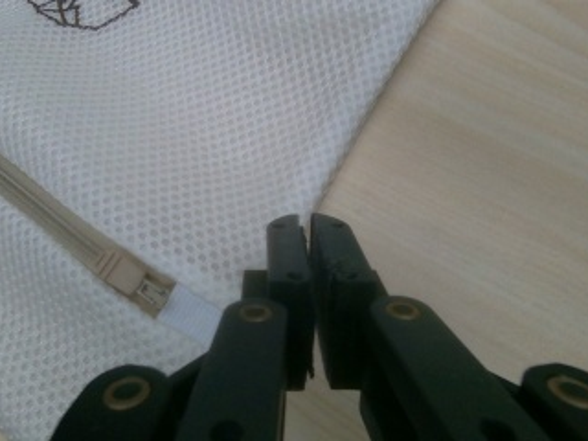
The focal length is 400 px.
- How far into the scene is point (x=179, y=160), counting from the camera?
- That's 15.0 centimetres.
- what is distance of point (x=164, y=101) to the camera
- That's 16.1 centimetres.
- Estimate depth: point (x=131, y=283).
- Roughly 12.2 centimetres from the viewpoint.
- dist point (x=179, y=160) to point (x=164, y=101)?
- Best guess: 3.0 centimetres.
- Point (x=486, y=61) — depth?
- It's roughly 16.0 centimetres from the lens.
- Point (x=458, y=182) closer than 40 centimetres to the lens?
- Yes
